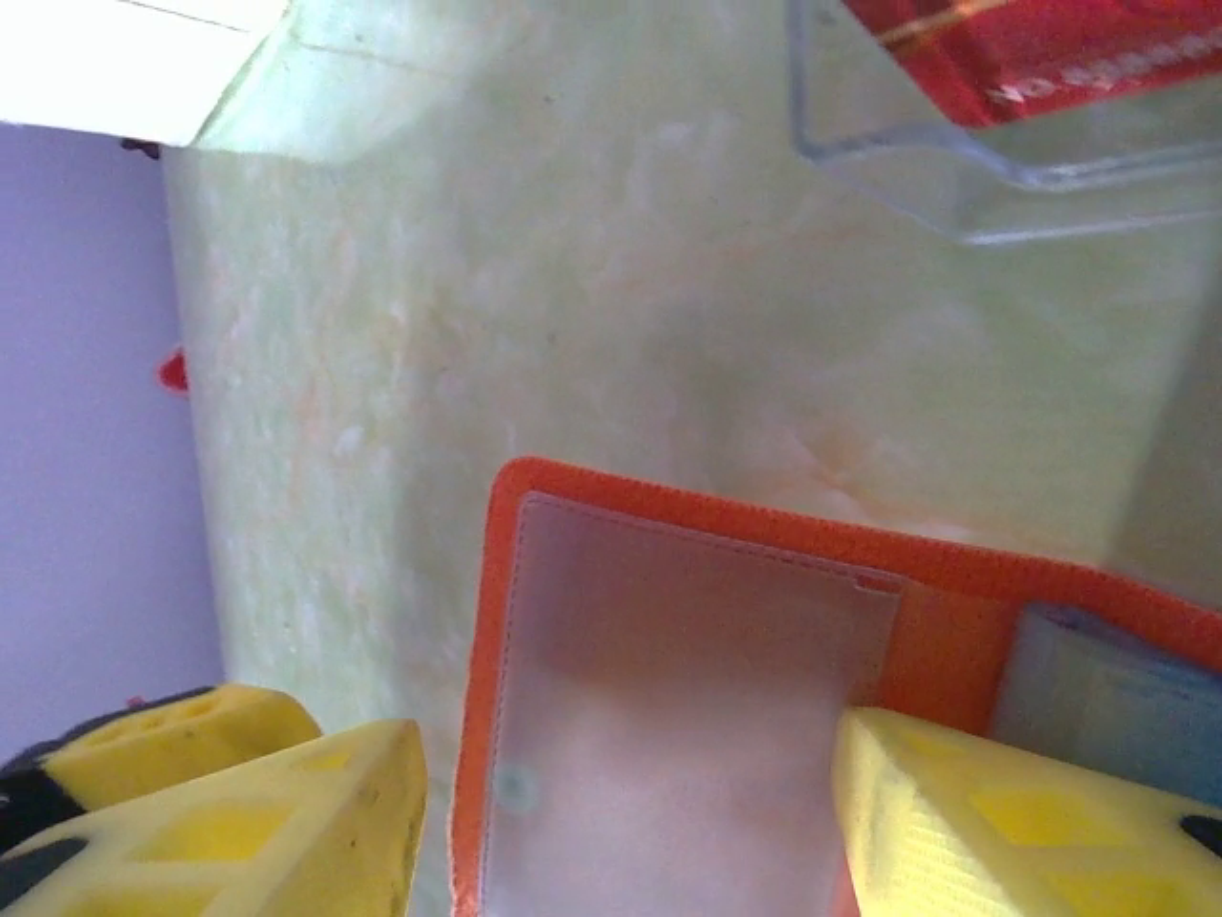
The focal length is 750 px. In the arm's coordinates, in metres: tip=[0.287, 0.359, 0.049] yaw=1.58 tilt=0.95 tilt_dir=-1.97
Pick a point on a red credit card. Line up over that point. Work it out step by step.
Red credit card: at (995, 62)
Spot straight below the gripper: (705, 720)
Offset right in the picture ≈ 0.034 m
Offset up in the picture ≈ 0.076 m
Picture right, in the arm's axes = (cos(yaw), sin(yaw)) = (cos(1.58), sin(1.58)) = (-0.009, 1.000)
Picture up, in the arm's axes = (-sin(yaw), cos(yaw)) = (-1.000, -0.009)
Move = offset right * picture right + offset up * picture up = 0.034 * (-0.009, 1.000) + 0.076 * (-1.000, -0.009) = (-0.076, 0.033) m
Target = tip + move = (0.287, 0.359) + (-0.076, 0.033) = (0.211, 0.392) m
Length of the move = sqrt((-0.076)^2 + 0.033^2) = 0.083 m
Already lined up (within 0.02 m)? 0.083 >= 0.02, so no
